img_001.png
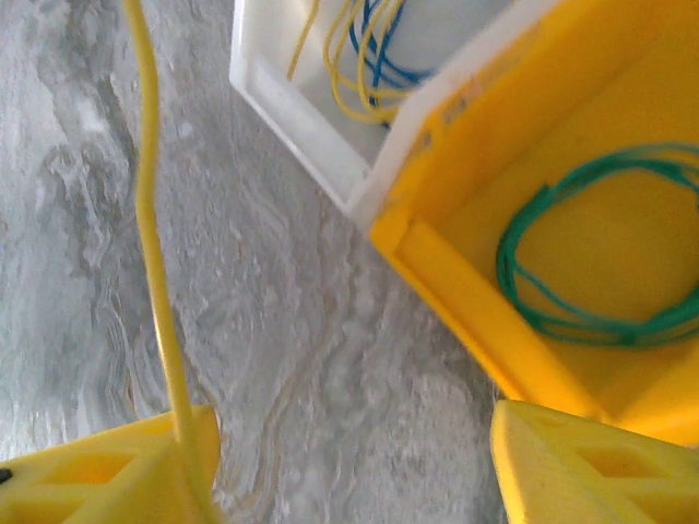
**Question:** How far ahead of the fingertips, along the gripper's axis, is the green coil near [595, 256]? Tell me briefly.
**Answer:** Still 95 mm.

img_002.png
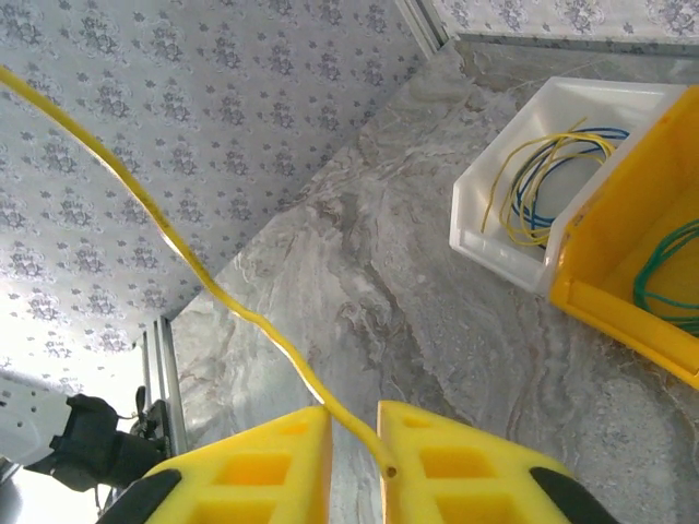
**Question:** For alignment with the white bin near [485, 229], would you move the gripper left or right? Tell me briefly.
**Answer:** right

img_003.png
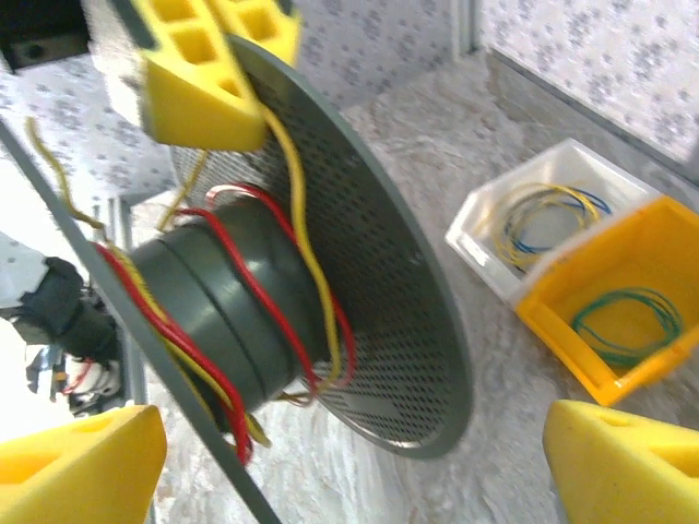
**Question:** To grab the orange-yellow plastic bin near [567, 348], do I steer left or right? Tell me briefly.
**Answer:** From what I can see, right.

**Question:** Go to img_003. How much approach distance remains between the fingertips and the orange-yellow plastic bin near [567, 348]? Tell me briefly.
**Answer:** 252 mm along the approach axis.

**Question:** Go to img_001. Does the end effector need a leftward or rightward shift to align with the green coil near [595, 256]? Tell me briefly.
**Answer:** For the green coil near [595, 256], it's right.

